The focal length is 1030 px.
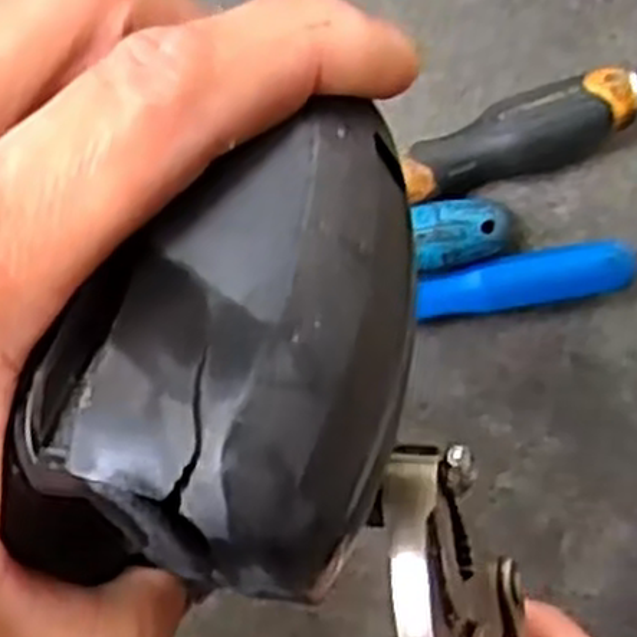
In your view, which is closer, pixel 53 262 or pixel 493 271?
pixel 53 262

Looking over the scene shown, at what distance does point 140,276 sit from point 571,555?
1.221 ft

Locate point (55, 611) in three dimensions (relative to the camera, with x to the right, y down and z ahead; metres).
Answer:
(-0.039, 0.043, 0.151)

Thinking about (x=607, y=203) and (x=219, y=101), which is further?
(x=607, y=203)

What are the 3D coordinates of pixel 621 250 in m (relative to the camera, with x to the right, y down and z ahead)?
(0.126, -0.028, 0.445)

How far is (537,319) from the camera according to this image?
464mm

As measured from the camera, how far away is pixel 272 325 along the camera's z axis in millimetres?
137

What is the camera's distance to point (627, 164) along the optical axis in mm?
464

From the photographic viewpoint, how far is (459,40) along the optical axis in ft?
1.48

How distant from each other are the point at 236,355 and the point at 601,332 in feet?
1.18

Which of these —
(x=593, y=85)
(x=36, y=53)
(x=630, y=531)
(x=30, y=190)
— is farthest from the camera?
(x=630, y=531)

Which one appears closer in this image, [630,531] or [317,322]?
[317,322]

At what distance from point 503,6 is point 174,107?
0.35 metres

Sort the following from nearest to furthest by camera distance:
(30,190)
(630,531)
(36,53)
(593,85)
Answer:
(30,190) < (36,53) < (593,85) < (630,531)

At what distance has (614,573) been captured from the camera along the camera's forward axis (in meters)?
0.47

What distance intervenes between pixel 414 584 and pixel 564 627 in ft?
0.34

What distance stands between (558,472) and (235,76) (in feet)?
1.19

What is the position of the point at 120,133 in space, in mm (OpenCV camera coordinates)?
(-26, -25, 135)

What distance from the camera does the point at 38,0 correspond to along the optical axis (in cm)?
15.4

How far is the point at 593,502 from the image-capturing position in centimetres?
47.3

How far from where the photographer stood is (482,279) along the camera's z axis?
0.44 m

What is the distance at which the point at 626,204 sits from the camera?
1.519 ft
